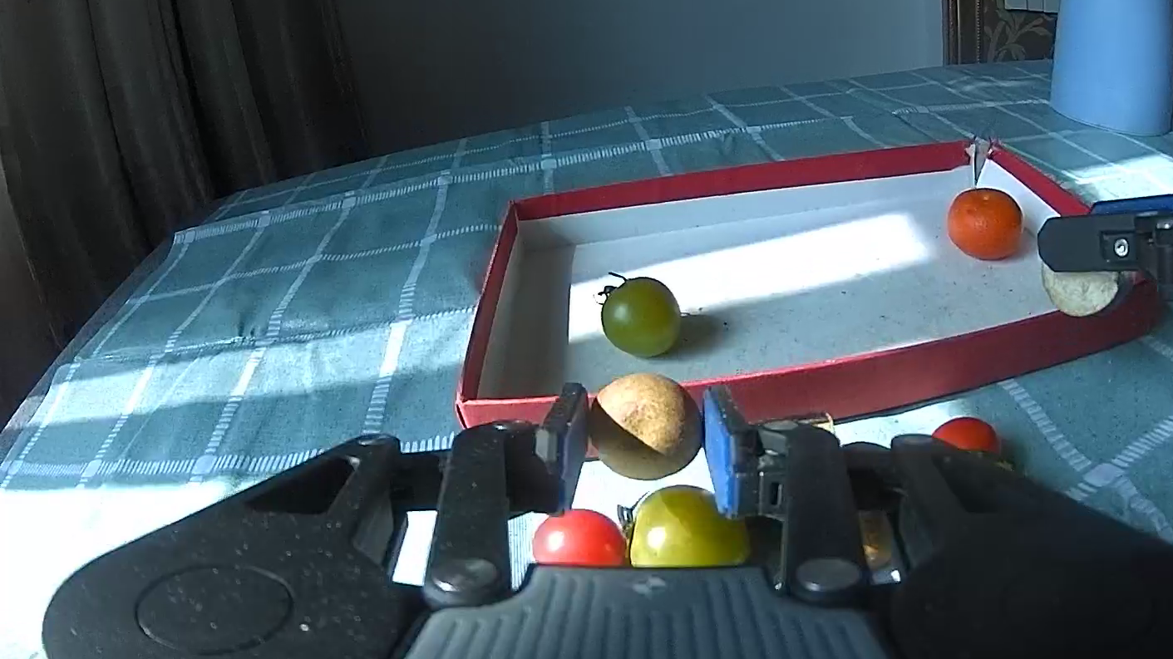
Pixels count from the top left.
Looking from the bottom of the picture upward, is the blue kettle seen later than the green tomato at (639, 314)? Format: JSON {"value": "yes"}
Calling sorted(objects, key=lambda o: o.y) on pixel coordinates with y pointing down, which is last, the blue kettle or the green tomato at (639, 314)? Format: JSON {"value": "the green tomato"}
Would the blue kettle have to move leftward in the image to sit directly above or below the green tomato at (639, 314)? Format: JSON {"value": "yes"}
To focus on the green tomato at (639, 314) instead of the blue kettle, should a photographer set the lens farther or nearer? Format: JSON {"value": "nearer"}
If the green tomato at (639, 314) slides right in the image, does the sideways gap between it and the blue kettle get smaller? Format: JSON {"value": "yes"}
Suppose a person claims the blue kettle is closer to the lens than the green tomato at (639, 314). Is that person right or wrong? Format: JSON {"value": "wrong"}
